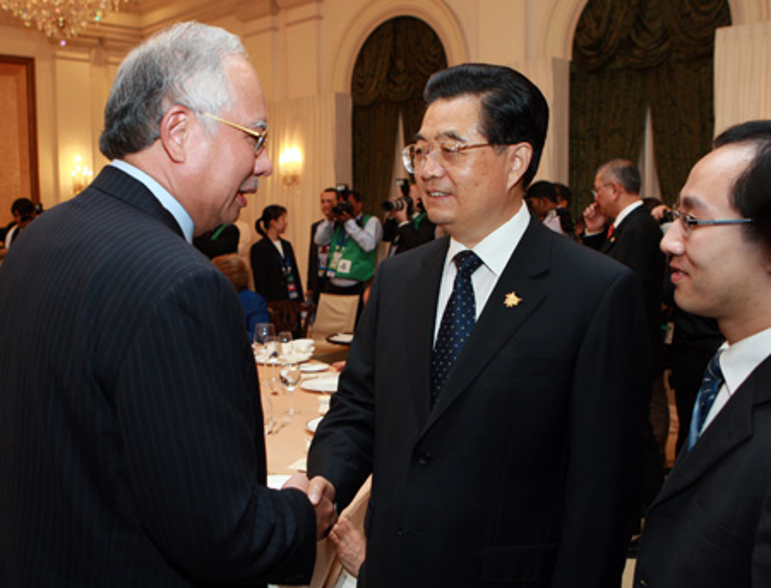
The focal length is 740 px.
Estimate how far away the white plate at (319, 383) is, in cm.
344.9
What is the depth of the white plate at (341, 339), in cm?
463.1
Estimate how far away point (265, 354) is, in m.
3.312
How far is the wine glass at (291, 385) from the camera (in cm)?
283.4
